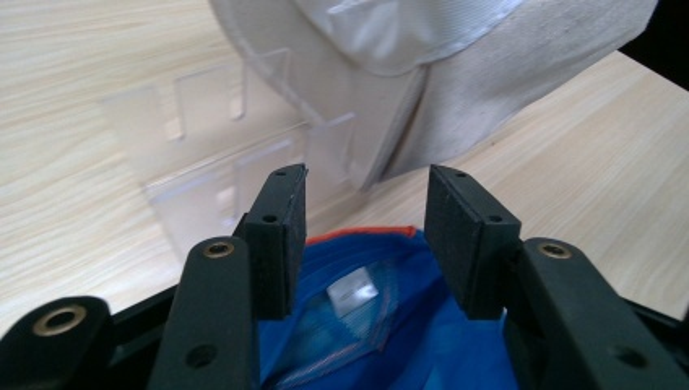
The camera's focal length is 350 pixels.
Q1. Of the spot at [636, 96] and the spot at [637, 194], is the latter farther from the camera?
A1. No.

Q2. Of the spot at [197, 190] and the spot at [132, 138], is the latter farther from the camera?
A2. Yes.

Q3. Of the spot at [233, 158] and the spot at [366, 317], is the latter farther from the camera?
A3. No.

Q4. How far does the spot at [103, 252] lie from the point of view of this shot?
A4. 18.7 cm.

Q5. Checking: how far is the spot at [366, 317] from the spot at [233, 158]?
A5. 13.2 cm.

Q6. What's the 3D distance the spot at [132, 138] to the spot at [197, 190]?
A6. 6.6 cm.

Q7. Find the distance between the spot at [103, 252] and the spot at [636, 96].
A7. 48.4 cm.

